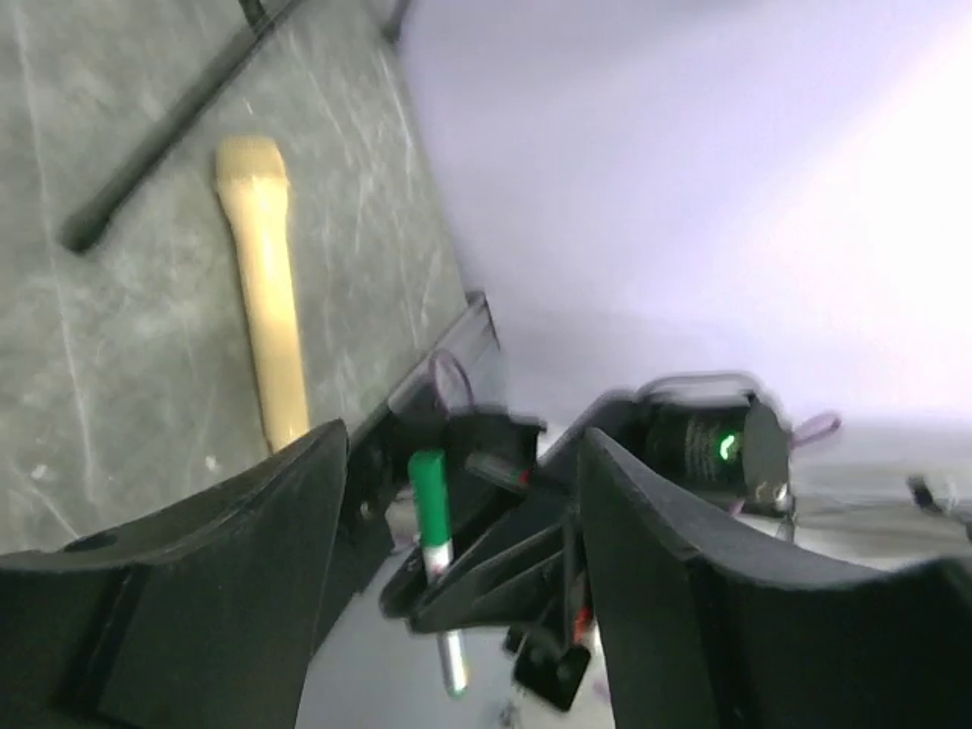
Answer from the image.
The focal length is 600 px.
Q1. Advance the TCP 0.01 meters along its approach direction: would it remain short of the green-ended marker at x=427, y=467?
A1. yes

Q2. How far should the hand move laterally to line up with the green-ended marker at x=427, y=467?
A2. left: 15 millimeters

